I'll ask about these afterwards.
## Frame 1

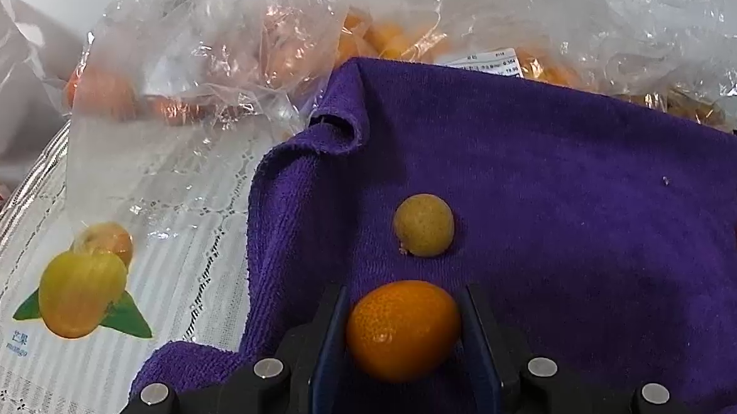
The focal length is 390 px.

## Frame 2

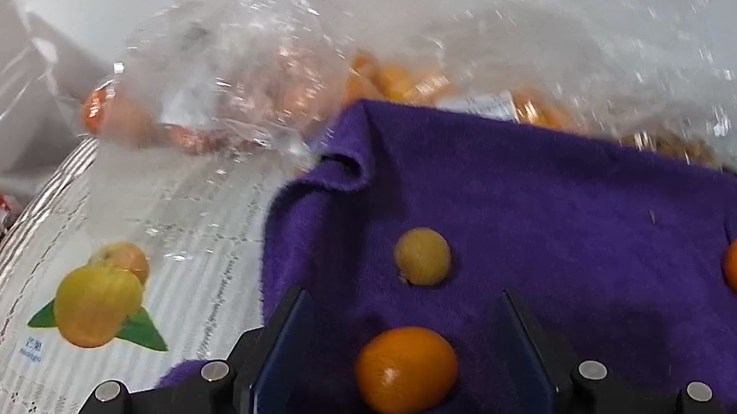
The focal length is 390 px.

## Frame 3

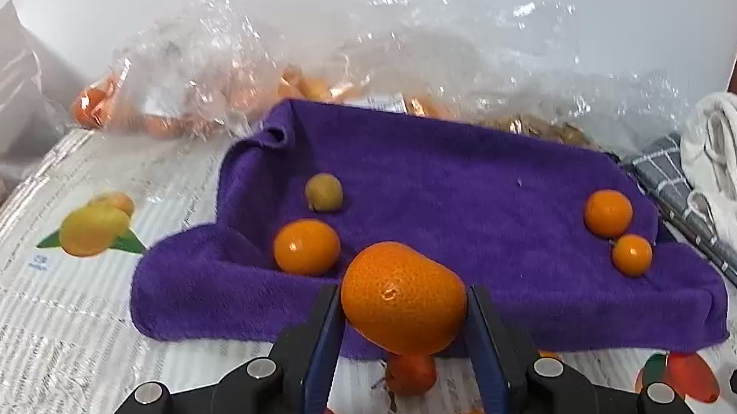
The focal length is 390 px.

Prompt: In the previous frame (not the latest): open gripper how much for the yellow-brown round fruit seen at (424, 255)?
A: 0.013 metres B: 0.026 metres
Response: B

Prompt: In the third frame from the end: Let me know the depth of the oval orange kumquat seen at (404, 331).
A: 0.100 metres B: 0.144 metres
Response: A

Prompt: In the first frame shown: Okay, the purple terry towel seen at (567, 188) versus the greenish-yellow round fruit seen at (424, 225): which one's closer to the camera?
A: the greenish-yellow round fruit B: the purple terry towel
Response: A

